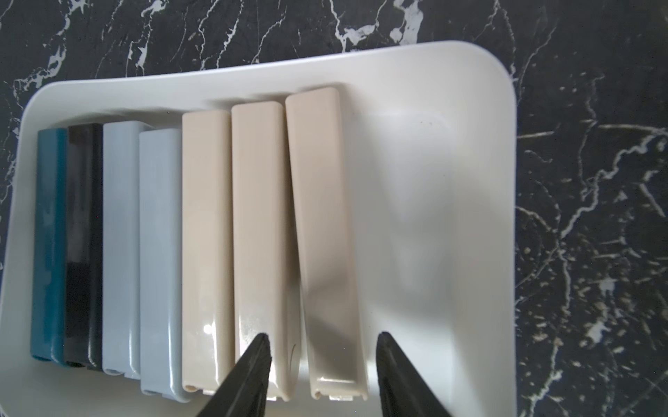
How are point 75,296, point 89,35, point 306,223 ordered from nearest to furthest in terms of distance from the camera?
1. point 306,223
2. point 75,296
3. point 89,35

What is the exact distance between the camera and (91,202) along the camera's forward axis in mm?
135

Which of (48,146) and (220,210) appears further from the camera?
(48,146)

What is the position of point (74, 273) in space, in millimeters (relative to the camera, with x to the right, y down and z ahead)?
(-147, 34, 136)

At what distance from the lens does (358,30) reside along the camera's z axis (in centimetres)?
15.1

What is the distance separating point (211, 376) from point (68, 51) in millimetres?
274

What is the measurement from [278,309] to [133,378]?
0.10 metres

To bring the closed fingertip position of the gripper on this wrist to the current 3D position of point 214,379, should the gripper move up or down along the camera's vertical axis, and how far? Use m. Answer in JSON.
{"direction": "down", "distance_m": 0.028}

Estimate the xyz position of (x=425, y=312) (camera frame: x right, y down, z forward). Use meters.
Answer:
(0.055, 0.053, 0.131)

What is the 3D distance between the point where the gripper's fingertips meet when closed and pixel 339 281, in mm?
24

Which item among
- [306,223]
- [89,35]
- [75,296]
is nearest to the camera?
[306,223]

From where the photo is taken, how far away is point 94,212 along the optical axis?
0.440 feet

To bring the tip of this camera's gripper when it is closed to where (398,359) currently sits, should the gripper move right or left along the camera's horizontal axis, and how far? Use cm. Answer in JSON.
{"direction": "right", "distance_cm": 2.3}

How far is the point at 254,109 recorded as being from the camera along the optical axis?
0.379 feet

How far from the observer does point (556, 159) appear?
12.4cm

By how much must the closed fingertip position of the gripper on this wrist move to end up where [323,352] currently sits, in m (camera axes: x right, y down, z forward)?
(-0.002, 0.010, 0.012)

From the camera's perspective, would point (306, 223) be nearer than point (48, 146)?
Yes

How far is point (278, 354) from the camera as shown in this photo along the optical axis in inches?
4.35

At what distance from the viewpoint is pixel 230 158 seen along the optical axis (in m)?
0.12

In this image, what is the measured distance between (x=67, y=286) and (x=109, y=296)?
32mm

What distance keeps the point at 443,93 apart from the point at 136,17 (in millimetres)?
239

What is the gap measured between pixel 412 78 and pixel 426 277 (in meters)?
0.10

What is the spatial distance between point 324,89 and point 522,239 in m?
0.13

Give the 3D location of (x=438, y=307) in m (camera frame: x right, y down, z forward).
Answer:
(0.062, 0.050, 0.130)

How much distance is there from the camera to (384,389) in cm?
8.4

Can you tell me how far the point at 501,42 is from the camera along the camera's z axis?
0.13 metres
